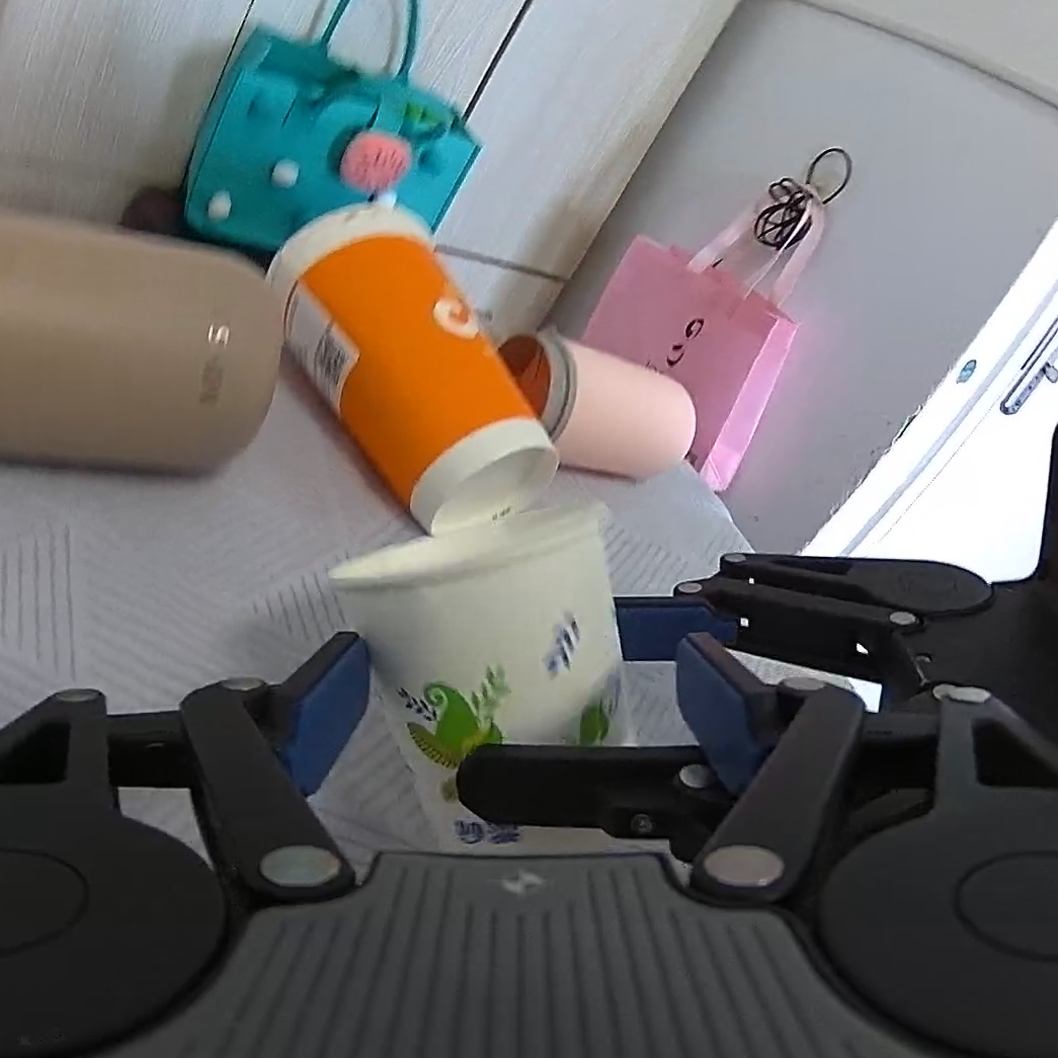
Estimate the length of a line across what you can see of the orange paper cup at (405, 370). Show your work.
Real size ≈ 6.9 cm
Opposite edges: (334, 413), (480, 326)
Size in pixels = √((480 - 334)² + (413 - 326)²) = 170 px
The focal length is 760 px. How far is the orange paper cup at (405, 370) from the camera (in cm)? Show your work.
Distance = focal length · real size / size in pixels = 760 · 6.9 / 170 = 30.8 cm
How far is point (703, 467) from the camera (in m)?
0.969
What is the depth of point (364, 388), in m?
0.289
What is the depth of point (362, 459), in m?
0.313
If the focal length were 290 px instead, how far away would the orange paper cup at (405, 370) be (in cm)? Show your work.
Distance = focal length · real size / size in pixels = 290 · 6.9 / 170 = 11.8 cm
